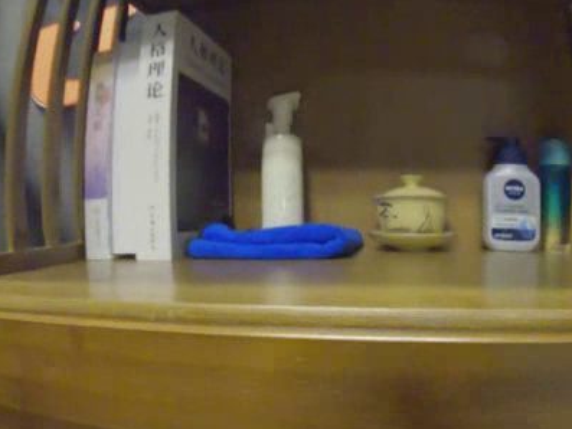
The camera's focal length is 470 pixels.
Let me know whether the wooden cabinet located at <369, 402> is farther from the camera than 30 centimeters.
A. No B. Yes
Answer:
A. No
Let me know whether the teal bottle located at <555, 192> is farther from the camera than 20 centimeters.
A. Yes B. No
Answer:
A. Yes
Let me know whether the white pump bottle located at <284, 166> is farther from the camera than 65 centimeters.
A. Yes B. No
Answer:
B. No
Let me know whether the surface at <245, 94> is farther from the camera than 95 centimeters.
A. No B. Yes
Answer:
A. No
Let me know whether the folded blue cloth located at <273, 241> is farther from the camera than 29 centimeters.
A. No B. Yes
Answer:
B. Yes
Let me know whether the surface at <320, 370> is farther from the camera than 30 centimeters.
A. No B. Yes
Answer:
A. No
